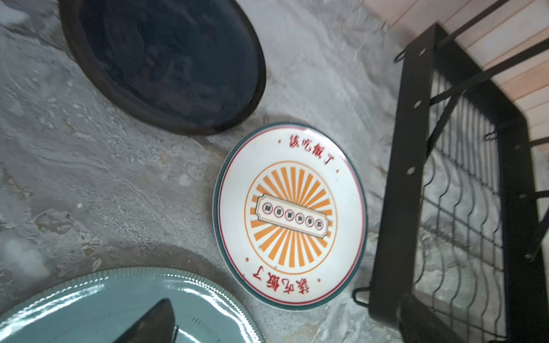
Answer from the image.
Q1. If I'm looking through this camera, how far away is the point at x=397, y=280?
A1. roughly 22.1 centimeters

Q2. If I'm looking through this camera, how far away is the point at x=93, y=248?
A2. roughly 18.4 centimeters

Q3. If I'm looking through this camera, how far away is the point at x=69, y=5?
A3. roughly 20.0 centimeters

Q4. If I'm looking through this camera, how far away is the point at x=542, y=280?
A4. roughly 31.7 centimeters

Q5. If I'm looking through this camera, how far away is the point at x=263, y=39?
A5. roughly 29.7 centimeters

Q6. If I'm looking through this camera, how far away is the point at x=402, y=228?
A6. roughly 24.1 centimeters

